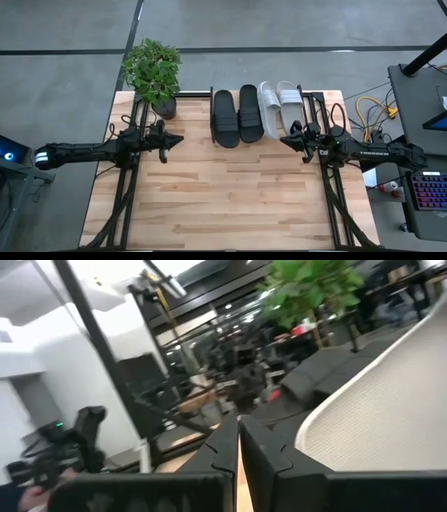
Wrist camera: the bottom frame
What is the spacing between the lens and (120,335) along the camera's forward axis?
3891 millimetres

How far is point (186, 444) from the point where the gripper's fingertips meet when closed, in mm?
724

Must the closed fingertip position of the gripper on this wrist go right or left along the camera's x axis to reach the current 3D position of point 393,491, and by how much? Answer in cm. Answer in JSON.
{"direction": "right", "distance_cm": 1.7}

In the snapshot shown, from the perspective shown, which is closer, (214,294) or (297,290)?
(297,290)

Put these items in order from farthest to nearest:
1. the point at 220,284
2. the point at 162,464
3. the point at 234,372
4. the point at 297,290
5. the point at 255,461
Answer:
the point at 220,284 → the point at 162,464 → the point at 234,372 → the point at 297,290 → the point at 255,461

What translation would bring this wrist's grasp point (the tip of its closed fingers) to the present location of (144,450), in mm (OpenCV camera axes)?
(-269, 202, 644)

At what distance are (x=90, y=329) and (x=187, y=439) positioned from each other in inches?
18.98

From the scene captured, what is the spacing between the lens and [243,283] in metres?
4.799

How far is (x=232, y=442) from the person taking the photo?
7.5 cm

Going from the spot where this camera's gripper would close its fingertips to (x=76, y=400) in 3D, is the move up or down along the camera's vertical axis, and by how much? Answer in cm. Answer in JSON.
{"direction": "down", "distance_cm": 27.9}

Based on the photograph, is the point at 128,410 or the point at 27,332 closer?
the point at 128,410

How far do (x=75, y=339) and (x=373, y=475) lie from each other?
488.7 centimetres

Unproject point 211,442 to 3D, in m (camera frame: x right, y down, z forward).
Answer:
(-0.003, 0.019, 0.076)

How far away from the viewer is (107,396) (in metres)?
4.106

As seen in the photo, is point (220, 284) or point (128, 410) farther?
point (220, 284)

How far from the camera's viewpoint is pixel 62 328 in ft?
13.297

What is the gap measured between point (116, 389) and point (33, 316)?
15.165ft

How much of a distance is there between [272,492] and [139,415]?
0.778 meters

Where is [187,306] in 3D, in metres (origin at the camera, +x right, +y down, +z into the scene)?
(-0.766, -1.723, 5.038)

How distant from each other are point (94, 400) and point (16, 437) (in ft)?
3.901

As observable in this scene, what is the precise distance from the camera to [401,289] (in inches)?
142.02

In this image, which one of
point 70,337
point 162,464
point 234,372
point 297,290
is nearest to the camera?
point 297,290

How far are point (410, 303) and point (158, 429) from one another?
455.1 cm

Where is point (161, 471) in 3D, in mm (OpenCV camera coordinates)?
(-191, 270, 707)

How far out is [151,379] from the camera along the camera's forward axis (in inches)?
84.38

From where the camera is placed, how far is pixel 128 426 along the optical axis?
415.7 centimetres

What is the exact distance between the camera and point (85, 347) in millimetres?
4050
